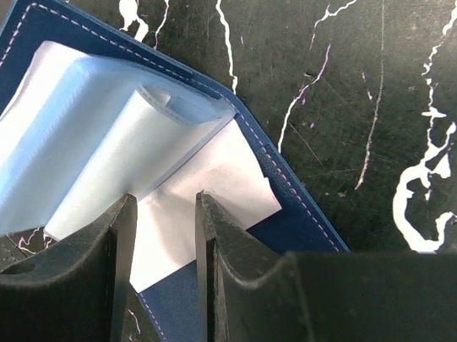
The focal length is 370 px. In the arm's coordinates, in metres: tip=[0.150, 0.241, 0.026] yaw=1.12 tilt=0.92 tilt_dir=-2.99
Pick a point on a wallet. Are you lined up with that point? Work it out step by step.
Wallet: pixel (44, 19)
Going straight down, the gripper lands at: (178, 196)
Offset right in the image ≈ 0.002 m
Offset up in the image ≈ 0.062 m
Image right, in the arm's axes = (cos(yaw), sin(yaw)) = (cos(1.12), sin(1.12)) = (0.436, 0.900)
Image up, in the arm's axes = (-sin(yaw), cos(yaw)) = (-0.900, 0.436)
Move = offset right · image right + offset up · image up = 0.002 · (0.436, 0.900) + 0.062 · (-0.900, 0.436) = (-0.055, 0.029) m
Target = tip + move = (0.150, 0.241) + (-0.055, 0.029) = (0.095, 0.270) m
Length of the move = √((-0.055)² + 0.029²) = 0.062 m
Lined up (within 0.02 m)? 0.062 ≥ 0.02, so no
